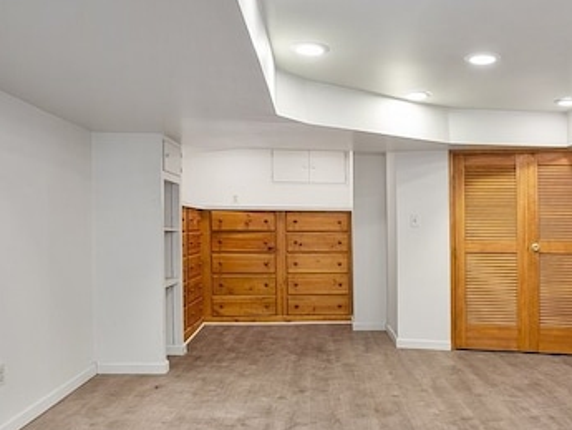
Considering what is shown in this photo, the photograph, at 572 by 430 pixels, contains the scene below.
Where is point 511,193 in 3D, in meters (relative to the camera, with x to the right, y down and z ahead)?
(2.15, -0.20, 5.26)

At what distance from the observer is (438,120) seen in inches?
194

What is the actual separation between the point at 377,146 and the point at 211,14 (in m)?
3.21

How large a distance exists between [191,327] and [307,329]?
1387 millimetres

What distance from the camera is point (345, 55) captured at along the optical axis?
343cm

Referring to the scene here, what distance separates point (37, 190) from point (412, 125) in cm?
289

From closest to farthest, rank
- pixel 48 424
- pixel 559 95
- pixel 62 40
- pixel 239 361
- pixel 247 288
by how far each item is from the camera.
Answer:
1. pixel 62 40
2. pixel 48 424
3. pixel 559 95
4. pixel 239 361
5. pixel 247 288

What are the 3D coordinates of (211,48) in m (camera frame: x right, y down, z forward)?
(-0.32, -0.72, 2.52)

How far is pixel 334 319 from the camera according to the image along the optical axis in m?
7.32

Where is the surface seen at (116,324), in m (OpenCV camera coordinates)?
(-1.40, 0.92, 4.71)

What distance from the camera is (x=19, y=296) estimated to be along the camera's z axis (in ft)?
11.5

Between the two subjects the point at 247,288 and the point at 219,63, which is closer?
the point at 219,63

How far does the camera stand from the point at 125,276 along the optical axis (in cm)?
472

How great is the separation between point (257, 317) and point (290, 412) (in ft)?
12.0

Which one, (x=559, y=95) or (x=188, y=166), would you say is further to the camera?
(x=188, y=166)

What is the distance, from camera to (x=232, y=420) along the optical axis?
352 centimetres

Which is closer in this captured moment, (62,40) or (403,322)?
(62,40)

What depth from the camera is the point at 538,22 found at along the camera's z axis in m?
2.83

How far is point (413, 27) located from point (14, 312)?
282 centimetres

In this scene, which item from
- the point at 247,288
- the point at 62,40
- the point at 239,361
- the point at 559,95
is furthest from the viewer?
the point at 247,288

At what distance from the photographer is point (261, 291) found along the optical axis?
7.29 m

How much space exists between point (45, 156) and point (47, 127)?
0.20 metres

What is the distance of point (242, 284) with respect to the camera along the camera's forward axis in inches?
287
